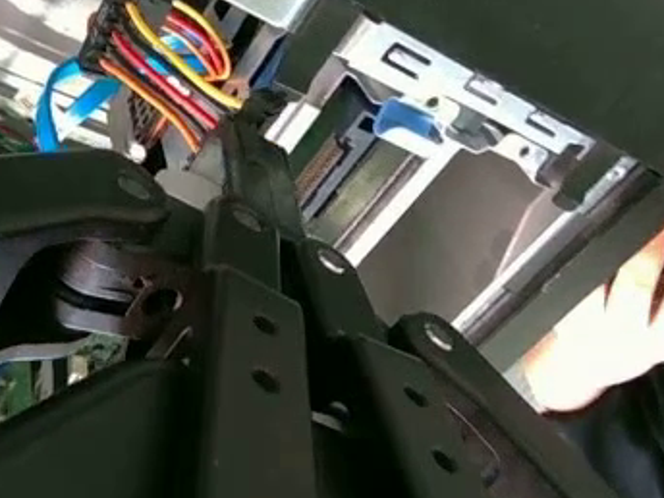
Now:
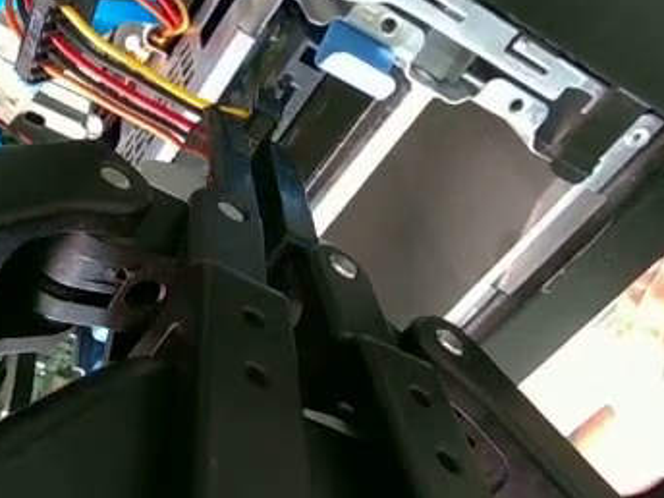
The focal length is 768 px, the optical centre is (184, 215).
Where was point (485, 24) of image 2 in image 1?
[512, 104]
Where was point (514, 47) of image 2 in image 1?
[531, 118]
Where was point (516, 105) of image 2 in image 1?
[524, 151]
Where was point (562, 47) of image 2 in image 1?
[568, 117]
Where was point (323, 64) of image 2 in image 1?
[379, 133]
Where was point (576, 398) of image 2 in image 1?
hidden
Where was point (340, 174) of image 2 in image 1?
[383, 208]
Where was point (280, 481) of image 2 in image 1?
on the gripper
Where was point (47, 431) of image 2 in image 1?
on the gripper
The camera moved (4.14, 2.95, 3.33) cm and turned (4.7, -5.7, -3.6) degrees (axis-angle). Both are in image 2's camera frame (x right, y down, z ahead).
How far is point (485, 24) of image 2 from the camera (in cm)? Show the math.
Same point in image 1: (512, 104)
Lens distortion: small
With the camera's turn undone = (512, 104) rotated by (-4.7, 5.7, 3.6) degrees = (608, 188)
Shift in y = 188 - 24 = 164 px
Pixels from centre = 188 - 215 = -27 px
Depth = (focal length * move down - pixels from centre * move ahead) / shift = (768 * 2.95 - (-27) * 3.33) / 164 = (2265.6 - (-89.91)) / 164 = 2355.51 / 164 = 14.4 cm
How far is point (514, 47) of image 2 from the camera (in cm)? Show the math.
Same point in image 1: (531, 118)
Lens distortion: small
With the camera's turn undone = (531, 118) rotated by (-4.7, 5.7, 3.6) degrees = (629, 204)
Shift in y = 204 - 47 = 157 px
Pixels from centre = 204 - 215 = -11 px
Depth = (focal length * move down - pixels from centre * move ahead) / shift = (768 * 2.95 - (-11) * 3.33) / 157 = (2265.6 - (-36.63)) / 157 = 2302.23 / 157 = 14.7 cm
